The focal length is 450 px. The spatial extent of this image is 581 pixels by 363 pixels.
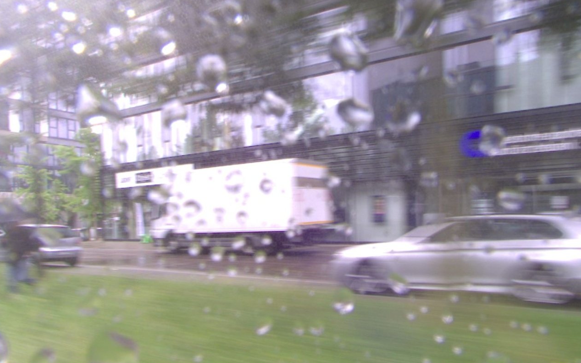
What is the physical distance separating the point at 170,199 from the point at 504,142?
45.5 ft

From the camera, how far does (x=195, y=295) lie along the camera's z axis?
23.1 feet

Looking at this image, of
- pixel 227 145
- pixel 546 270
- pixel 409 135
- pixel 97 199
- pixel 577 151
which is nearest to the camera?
pixel 546 270

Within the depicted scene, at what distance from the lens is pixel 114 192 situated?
101ft

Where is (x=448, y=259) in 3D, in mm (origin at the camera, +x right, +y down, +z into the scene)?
(1960, 923, 5442)

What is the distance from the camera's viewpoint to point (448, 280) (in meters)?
5.42

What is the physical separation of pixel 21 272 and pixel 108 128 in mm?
4008

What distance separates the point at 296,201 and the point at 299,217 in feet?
1.94

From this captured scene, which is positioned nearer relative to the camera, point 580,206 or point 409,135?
point 580,206

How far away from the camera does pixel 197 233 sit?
1987 cm

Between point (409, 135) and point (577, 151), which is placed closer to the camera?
point (577, 151)

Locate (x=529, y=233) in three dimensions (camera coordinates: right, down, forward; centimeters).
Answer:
(378, 80, 691)

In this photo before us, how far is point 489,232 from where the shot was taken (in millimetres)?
7176

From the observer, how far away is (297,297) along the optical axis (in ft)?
21.4

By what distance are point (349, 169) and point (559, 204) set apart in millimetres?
8899

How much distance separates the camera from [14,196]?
46.6 m

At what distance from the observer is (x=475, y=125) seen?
17.9m

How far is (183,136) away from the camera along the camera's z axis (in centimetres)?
2804

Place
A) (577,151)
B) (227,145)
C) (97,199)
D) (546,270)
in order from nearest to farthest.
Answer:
(546,270)
(577,151)
(227,145)
(97,199)

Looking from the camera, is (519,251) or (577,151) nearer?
(519,251)

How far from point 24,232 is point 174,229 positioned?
11.1m

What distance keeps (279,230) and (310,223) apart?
121 cm

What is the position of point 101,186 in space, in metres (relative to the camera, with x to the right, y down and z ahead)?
(-14.26, 0.44, 34.78)
